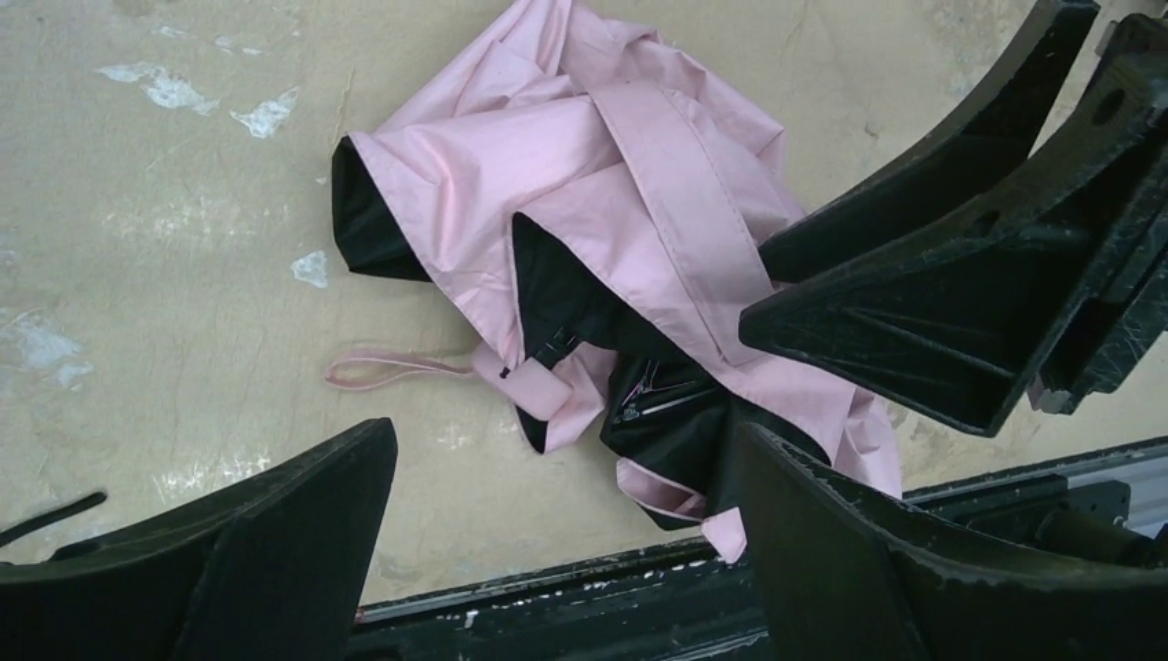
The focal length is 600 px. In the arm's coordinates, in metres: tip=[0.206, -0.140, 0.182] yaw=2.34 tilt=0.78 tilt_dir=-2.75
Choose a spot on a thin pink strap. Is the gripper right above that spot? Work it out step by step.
Thin pink strap: at (402, 364)
Spot straight below the gripper: (462, 341)
Offset right in the picture ≈ -0.030 m
Offset up in the picture ≈ -0.010 m
Picture right, in the arm's axes = (cos(yaw), sin(yaw)) = (cos(2.34), sin(2.34)) = (-0.696, 0.718)
Picture up, in the arm's axes = (-sin(yaw), cos(yaw)) = (-0.718, -0.696)
Move = offset right * picture right + offset up * picture up = -0.030 * (-0.696, 0.718) + (-0.010) * (-0.718, -0.696) = (0.028, -0.015) m
Target = tip + move = (0.206, -0.140) + (0.028, -0.015) = (0.234, -0.155) m
Distance to move = sqrt(0.028^2 + (-0.015)^2) = 0.032 m
Lined up (within 0.02 m)? 0.032 >= 0.02, so no
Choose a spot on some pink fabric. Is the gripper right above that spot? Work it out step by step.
Pink fabric: at (573, 127)
Spot straight below the gripper: (462, 341)
Offset right in the picture ≈ 0.037 m
Offset up in the picture ≈ 0.096 m
Picture right, in the arm's axes = (cos(yaw), sin(yaw)) = (cos(2.34), sin(2.34)) = (-0.696, 0.718)
Picture up, in the arm's axes = (-sin(yaw), cos(yaw)) = (-0.718, -0.696)
Move = offset right * picture right + offset up * picture up = 0.037 * (-0.696, 0.718) + 0.096 * (-0.718, -0.696) = (-0.095, -0.040) m
Target = tip + move = (0.206, -0.140) + (-0.095, -0.040) = (0.111, -0.180) m
Distance to move = sqrt((-0.095)^2 + (-0.040)^2) = 0.103 m
Lined up (within 0.02 m)? 0.103 >= 0.02, so no
